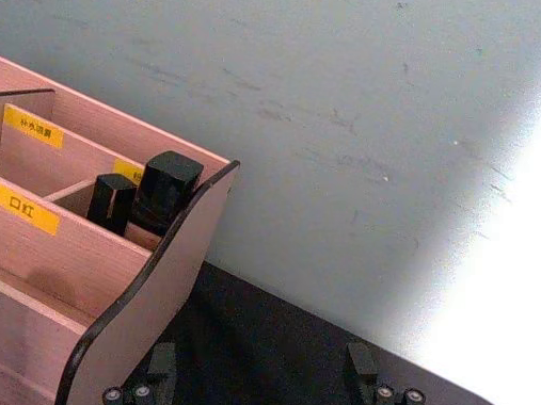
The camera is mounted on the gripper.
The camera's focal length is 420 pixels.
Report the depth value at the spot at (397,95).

~36.6 cm

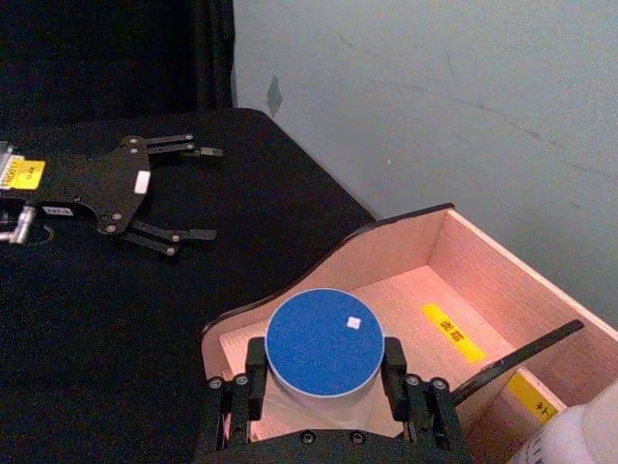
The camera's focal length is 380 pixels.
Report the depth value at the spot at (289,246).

~43.9 cm

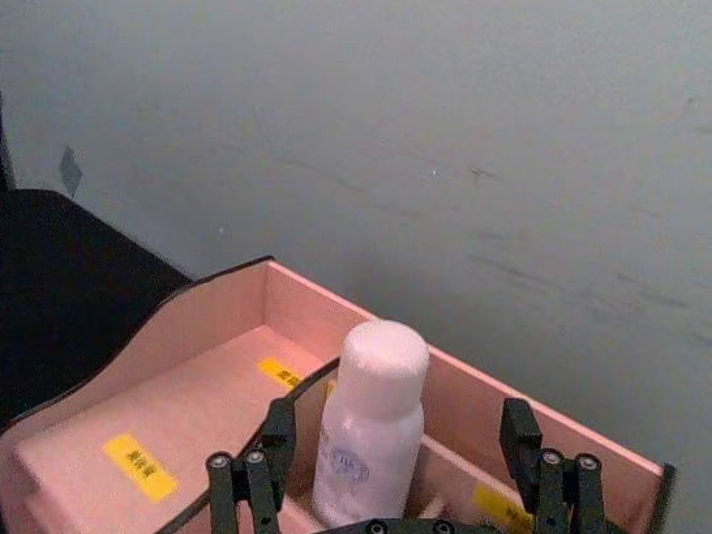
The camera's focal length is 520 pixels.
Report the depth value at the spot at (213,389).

~32.7 cm

